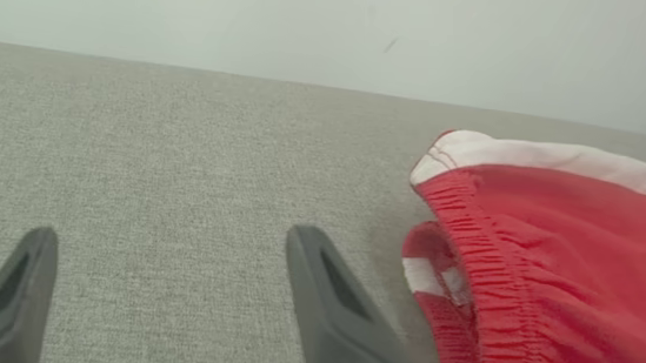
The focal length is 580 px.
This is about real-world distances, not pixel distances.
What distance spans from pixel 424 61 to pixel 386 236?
43.4 cm

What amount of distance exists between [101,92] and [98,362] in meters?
0.222

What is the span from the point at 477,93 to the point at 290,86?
0.336 m

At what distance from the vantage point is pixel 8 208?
229 mm

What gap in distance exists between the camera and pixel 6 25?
54.1 cm

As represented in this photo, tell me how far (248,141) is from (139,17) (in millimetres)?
316

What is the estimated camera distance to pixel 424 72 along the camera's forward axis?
0.700 metres

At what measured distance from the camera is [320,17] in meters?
0.637

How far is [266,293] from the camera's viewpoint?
238 millimetres

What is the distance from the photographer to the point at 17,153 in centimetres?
26.6

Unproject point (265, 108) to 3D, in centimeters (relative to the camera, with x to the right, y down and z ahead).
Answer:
(-4.0, -5.0, 39.9)

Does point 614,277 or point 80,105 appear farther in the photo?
point 80,105

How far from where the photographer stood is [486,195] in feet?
0.892

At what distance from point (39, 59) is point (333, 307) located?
37.5 centimetres

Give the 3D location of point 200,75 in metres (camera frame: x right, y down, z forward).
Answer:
(-0.091, -0.080, 0.428)

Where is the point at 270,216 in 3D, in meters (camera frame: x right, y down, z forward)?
(-0.026, 0.017, 0.281)

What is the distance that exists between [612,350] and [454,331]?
0.170 ft

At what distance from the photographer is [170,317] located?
211mm

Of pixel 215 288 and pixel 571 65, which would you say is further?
pixel 571 65

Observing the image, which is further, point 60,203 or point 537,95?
point 537,95

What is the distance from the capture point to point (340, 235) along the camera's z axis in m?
0.284

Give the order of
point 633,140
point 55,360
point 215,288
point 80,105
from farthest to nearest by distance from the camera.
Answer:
point 633,140 > point 80,105 > point 215,288 > point 55,360

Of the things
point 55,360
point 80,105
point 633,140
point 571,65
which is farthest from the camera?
point 571,65
